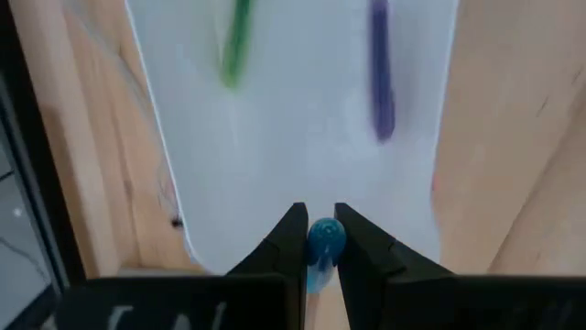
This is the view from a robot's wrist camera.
> Work out how far the purple marker at 382,77 is from the camera's viewpoint.
(A) 19.0 cm
(B) 4.5 cm
(C) 9.2 cm
(D) 2.2 cm
(A) 19.0 cm
> Estimate the real-world distance between the purple marker at 382,77 and the blue marker at 322,242.
(A) 14.2 cm
(B) 6.7 cm
(A) 14.2 cm
> Distance of the blue marker at 322,242 from camera < 20 cm?
(A) Yes
(B) No
(A) Yes
> what depth is the green marker at 235,46 at
(A) 19.0 cm
(B) 35.6 cm
(A) 19.0 cm
> please estimate depth for the spot at 254,258
(A) 4.7 cm
(B) 6.6 cm
(C) 3.3 cm
(B) 6.6 cm
> In this photo, does the spot at 320,296 lie less than 50 cm from the point the shot was taken from?
(A) Yes
(B) No
(A) Yes
> Depth estimate for the spot at 491,126, please.
(A) 13.5 cm
(B) 43.6 cm
(C) 29.5 cm
(D) 19.9 cm
(D) 19.9 cm
